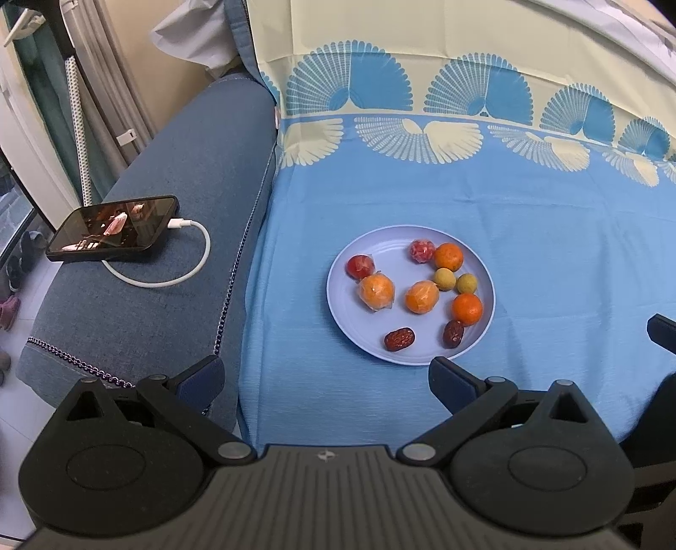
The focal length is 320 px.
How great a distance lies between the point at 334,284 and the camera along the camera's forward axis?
37.4 centimetres

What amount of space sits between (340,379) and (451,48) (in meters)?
0.65

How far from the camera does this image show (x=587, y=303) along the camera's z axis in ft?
1.05

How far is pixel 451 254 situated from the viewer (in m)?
0.36

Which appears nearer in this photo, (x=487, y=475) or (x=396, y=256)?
(x=487, y=475)

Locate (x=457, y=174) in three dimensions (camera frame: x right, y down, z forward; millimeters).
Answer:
(228, -193, 504)

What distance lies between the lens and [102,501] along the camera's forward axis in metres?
0.04

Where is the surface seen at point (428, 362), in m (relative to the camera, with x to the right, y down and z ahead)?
(0.101, 0.082, 0.303)

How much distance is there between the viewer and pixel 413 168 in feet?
1.73

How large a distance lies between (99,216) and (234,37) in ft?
1.64

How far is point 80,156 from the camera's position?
47.7 cm

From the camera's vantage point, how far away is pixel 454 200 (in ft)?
1.53

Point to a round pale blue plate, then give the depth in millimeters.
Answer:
[486,322], 315 millimeters

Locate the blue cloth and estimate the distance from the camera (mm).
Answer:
[549,254], 379 mm

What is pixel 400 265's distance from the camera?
0.39m

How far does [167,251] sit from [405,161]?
0.45 meters

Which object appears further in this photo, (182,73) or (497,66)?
(182,73)

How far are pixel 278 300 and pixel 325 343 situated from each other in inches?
3.29
